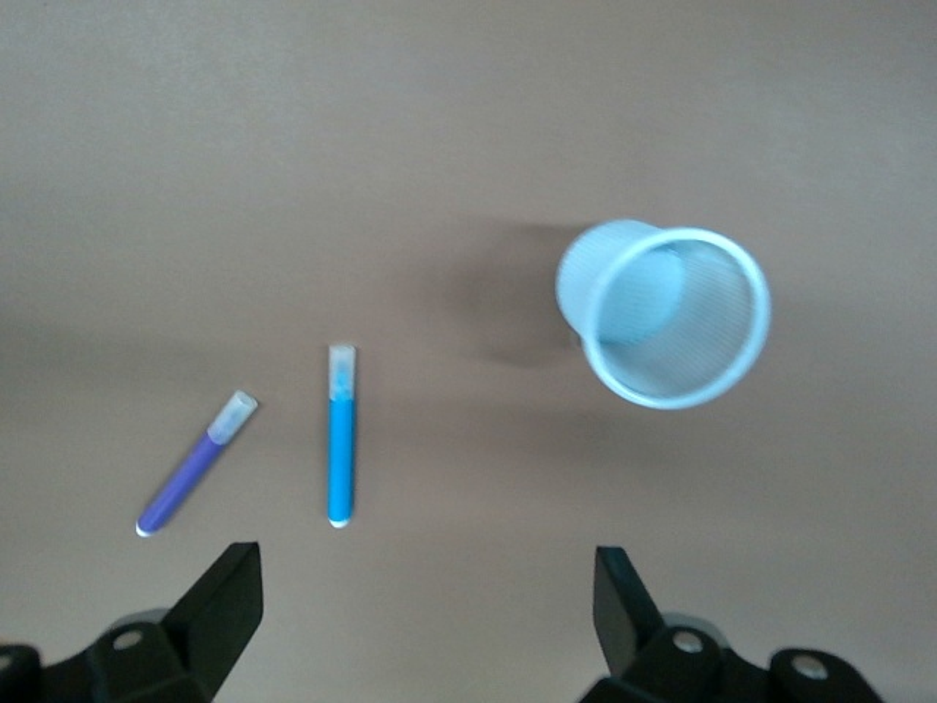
Measuring x from the photo's centre, increasing to the left, is the blue cup's horizontal error positive or negative? Return JSON.
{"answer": "negative"}
In the camera view, is neither 'the gripper is right of the blue cup' nor 'the blue cup is left of the gripper' false? Return JSON.
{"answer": "no"}
